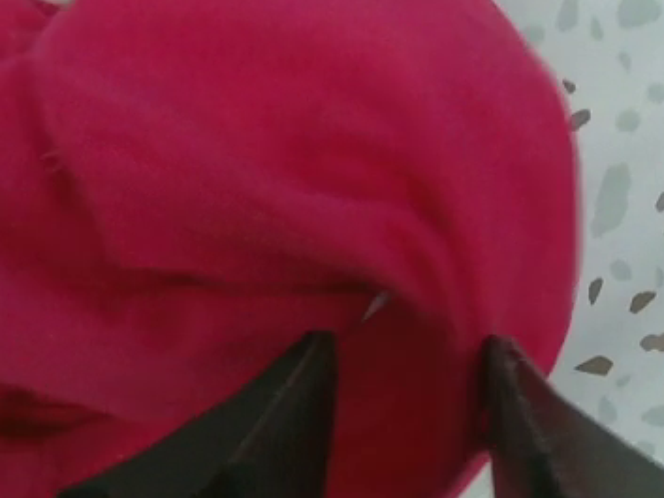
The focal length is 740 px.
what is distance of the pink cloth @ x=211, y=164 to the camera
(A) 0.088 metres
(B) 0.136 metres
(B) 0.136 metres
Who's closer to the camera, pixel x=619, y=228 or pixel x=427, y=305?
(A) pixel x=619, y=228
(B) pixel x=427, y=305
(B) pixel x=427, y=305
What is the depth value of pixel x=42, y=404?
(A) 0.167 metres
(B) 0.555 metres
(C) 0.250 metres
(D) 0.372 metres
(A) 0.167 metres
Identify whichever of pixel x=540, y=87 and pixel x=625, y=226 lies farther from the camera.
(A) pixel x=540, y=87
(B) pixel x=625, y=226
(B) pixel x=625, y=226
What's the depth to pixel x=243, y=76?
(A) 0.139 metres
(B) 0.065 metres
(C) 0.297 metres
(A) 0.139 metres
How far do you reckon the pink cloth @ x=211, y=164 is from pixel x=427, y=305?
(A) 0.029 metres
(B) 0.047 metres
(B) 0.047 metres
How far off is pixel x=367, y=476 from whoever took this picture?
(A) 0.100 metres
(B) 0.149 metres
(B) 0.149 metres
